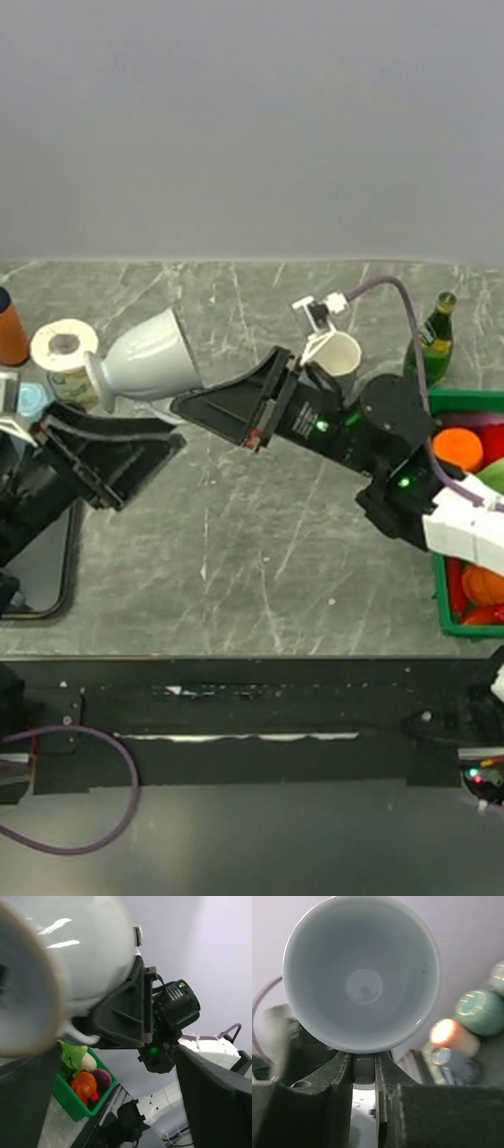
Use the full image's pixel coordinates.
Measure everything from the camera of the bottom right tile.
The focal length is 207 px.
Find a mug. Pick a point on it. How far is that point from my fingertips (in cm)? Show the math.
Where the fingertips would meet: pixel (364, 1046), depth ≈ 14.9 cm
Mug: pixel (361, 972), depth ≈ 14.3 cm
Ahead = object depth − fingertip depth = 14.3 − 14.9 = -0.6 cm
Right of the fingertips ≈ -0.2 cm
Down from the fingertips ≈ -5.2 cm
Straight-line distance = √(ahead² + right² + down²) = √((-0.6)² + (-0.2)² + (-5.2)²) = 5.2 cm
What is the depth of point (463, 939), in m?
0.612
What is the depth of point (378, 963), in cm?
14.1
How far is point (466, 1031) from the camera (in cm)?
51.8
